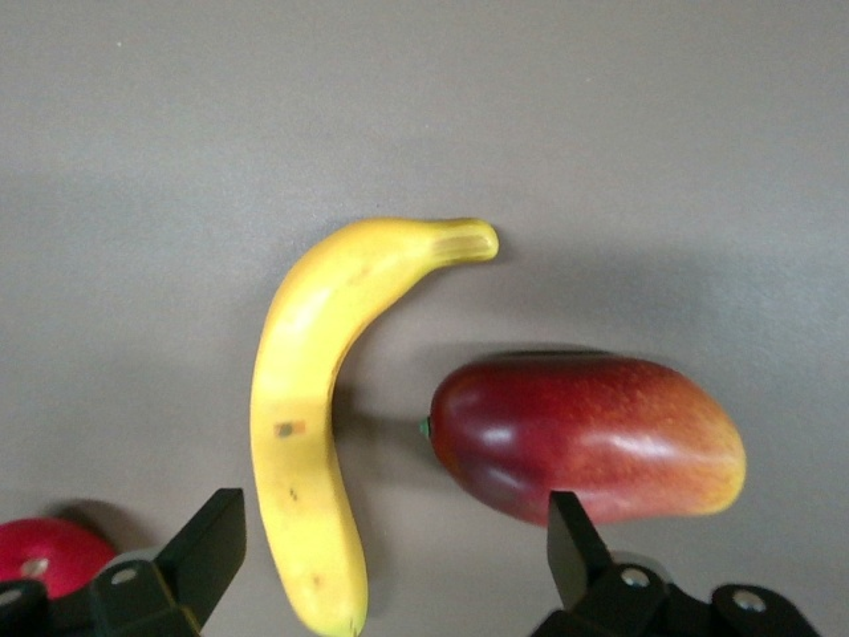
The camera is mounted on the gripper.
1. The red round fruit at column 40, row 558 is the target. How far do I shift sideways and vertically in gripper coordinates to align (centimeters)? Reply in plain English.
The sideways and vertical offset from the gripper's axis to the red round fruit at column 40, row 558 is 14.6 cm to the left and 3.6 cm down.
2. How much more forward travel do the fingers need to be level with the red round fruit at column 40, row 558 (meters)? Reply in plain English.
The forward offset of the red round fruit at column 40, row 558 from the gripper's fingertips along the approach axis is 0.038 m.
